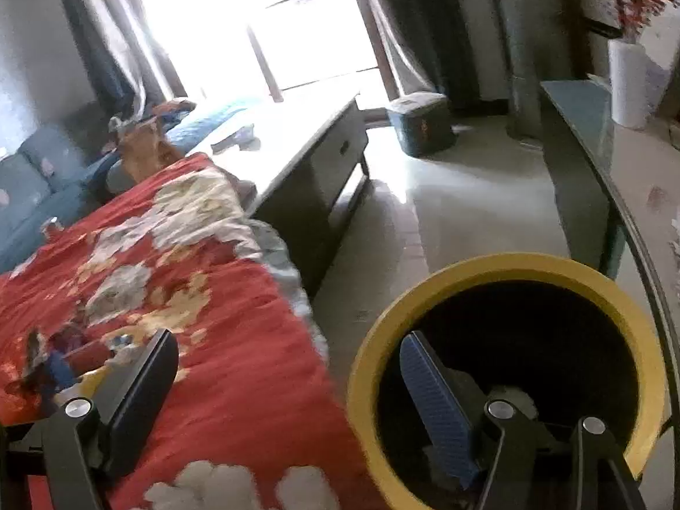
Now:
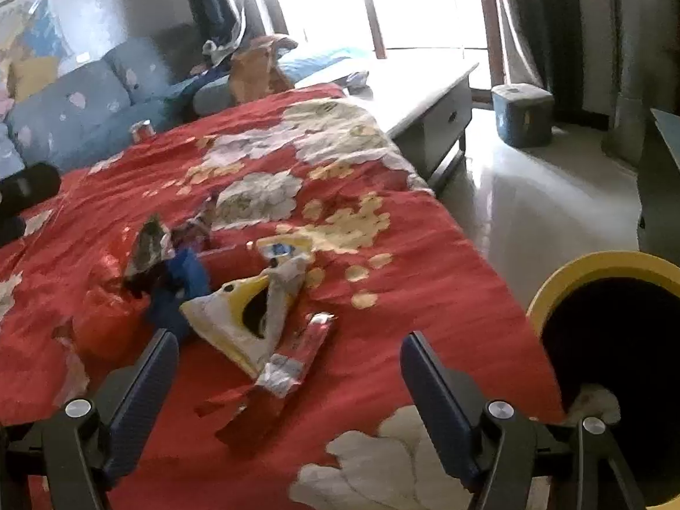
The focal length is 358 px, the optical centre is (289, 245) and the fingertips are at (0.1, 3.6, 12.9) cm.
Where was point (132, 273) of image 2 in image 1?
[25, 375]
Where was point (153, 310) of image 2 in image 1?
[42, 401]
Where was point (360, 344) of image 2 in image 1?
[174, 412]
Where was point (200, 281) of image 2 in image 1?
[67, 376]
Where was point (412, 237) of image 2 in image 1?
[226, 309]
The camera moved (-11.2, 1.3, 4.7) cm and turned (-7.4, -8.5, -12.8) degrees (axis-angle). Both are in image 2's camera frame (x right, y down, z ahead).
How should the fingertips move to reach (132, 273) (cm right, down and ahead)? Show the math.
In image 1: (25, 375)
Lens distortion: too large to triangulate
Estimated depth ≈ 26.5 cm
Right of the camera ≈ -12.4 cm
Down from the camera ≈ 2.3 cm
Offset = (right, down, depth) - fingertips = (-12.4, 2.3, 26.5) - (0.1, 3.6, 12.9) = (-12.5, -1.3, 13.6) cm
Is that point where the fingertips would close? no
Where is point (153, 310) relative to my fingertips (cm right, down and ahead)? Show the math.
In image 1: (42, 401)
Lens distortion: too large to triangulate
Estimated depth ≈ 25.8 cm
Right of the camera ≈ -10.5 cm
Down from the camera ≈ 5.0 cm
Offset = (right, down, depth) - fingertips = (-10.5, 5.0, 25.8) - (0.1, 3.6, 12.9) = (-10.6, 1.4, 12.9) cm
Is that point where the fingertips would close? no
